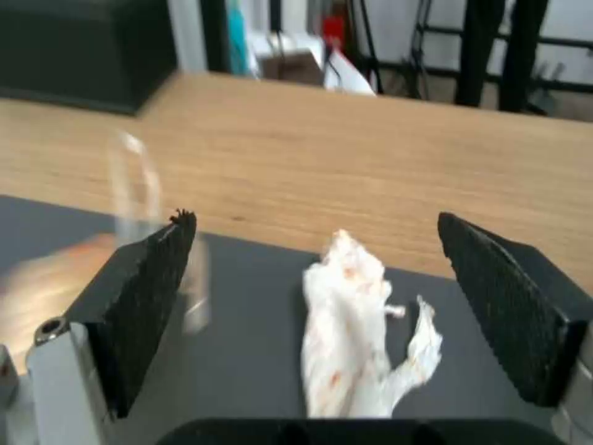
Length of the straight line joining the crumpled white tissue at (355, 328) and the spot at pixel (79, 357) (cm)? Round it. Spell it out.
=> fourteen centimetres
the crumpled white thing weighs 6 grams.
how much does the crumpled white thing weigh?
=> 6 grams
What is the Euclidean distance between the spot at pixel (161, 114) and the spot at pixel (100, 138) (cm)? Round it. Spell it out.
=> seven centimetres
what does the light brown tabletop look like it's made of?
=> wood
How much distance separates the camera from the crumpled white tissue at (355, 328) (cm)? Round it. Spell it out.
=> seventeen centimetres
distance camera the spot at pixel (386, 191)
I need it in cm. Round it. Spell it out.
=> twenty-nine centimetres
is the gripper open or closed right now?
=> open
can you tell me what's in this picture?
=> a gripper's two black fingers reach over a table with a dark surface in front, where a crumpled white piece with reddish stains sits near a blurry see-through object on the left.
